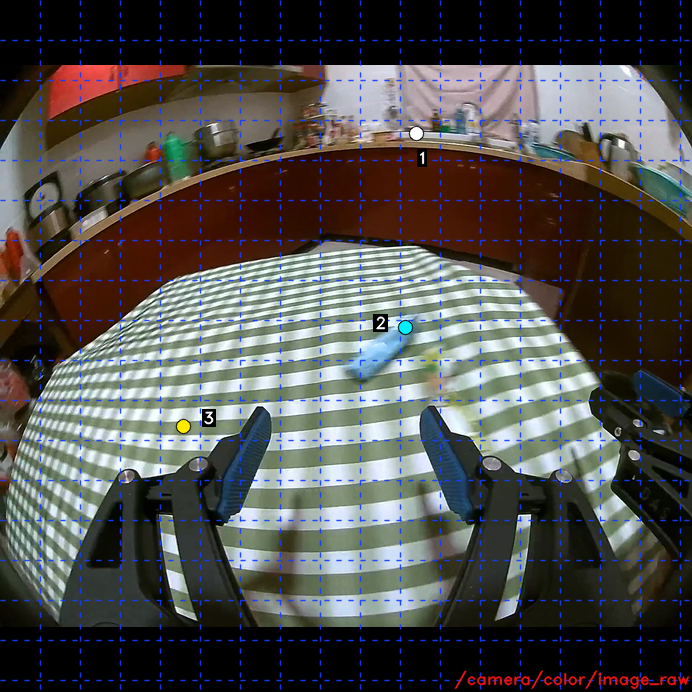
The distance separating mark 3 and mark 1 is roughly 87.8 in.
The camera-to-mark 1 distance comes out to 59.1 in.
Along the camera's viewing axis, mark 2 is 9.0 in out.
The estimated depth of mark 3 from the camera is 7.6 in.
